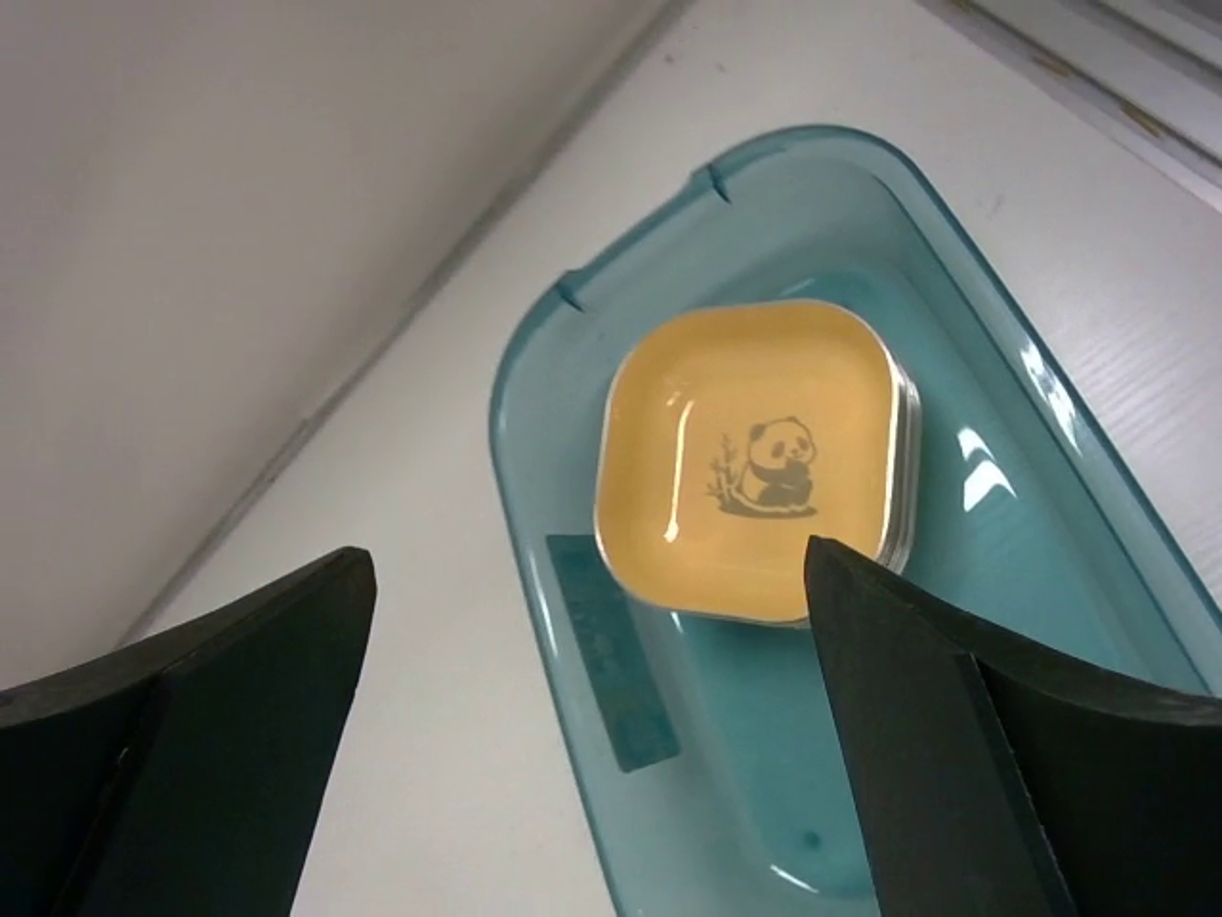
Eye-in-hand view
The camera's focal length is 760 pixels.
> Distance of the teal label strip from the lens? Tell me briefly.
Depth: 38.3 centimetres.
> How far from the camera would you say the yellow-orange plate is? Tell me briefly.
Estimated at 35.0 centimetres.
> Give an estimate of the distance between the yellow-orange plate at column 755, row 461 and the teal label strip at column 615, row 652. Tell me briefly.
Estimated: 12.1 centimetres.
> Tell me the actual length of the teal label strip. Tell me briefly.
around 12.0 centimetres
